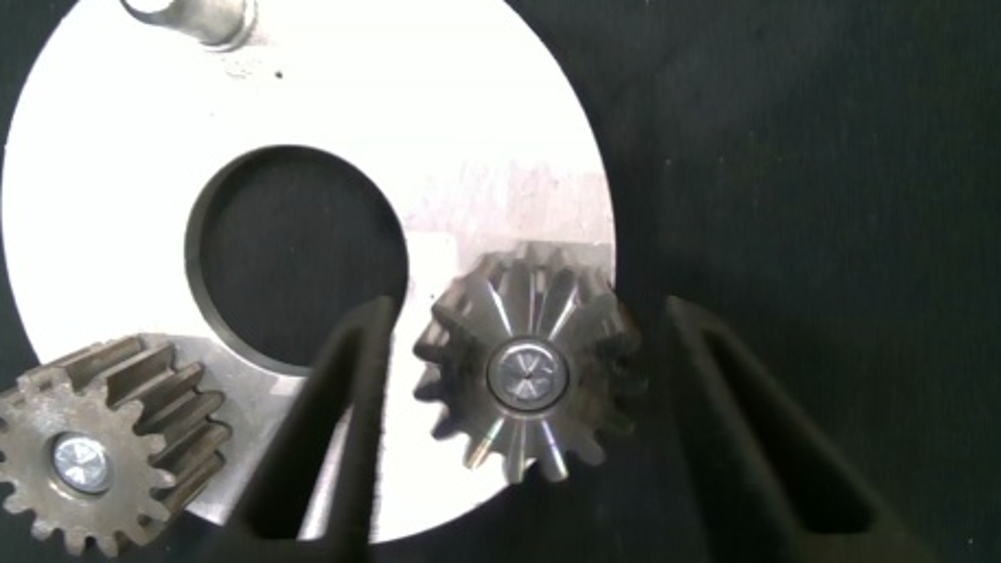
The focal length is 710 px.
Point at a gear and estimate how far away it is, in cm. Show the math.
Pixel: (108, 439)
Edges: (35, 370), (178, 513)
Span in the image = sqrt((178 - 35)^2 + (513 - 370)^2) = 202 px
Physical span ≈ 4.0 cm
Distance from the camera = focal length * physical span / span in the image = 710 * 4.0 / 202 = 14.1 cm
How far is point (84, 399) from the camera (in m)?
0.137
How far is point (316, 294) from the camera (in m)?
0.162
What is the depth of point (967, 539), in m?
0.162
